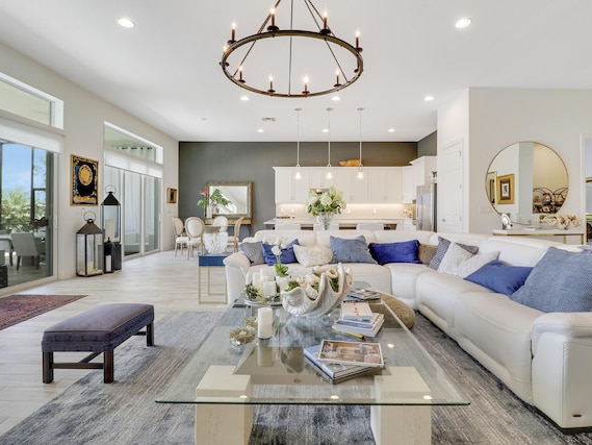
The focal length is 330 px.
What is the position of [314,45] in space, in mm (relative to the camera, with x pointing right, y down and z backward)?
(230, -2165, -4043)

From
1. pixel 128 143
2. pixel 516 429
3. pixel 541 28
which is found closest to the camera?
pixel 516 429

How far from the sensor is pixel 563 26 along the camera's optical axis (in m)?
3.56

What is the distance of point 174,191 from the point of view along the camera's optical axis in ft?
31.1

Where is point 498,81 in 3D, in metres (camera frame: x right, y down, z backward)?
(3.08, -2.13, -5.01)

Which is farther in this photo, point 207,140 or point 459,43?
point 207,140

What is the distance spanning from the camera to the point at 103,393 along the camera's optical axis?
203cm

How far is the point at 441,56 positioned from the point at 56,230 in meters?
6.19

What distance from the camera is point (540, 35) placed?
375 cm

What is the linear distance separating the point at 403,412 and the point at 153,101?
651 cm

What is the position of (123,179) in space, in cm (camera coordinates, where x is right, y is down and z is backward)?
(-390, -96, -748)

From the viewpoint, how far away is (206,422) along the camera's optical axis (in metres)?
1.38

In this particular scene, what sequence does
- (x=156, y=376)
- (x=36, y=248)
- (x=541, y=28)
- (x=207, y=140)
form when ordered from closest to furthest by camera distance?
(x=156, y=376), (x=541, y=28), (x=36, y=248), (x=207, y=140)

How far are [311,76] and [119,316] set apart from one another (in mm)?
4144

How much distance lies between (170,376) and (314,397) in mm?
1455

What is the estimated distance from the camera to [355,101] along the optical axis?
19.9ft

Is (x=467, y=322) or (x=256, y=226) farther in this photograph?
(x=256, y=226)

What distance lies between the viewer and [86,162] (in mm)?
5811

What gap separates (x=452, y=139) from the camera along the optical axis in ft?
19.2

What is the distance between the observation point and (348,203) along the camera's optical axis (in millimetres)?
9255

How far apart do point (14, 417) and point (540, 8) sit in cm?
527

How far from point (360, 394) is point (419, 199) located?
6620 mm

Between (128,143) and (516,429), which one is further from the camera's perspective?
(128,143)
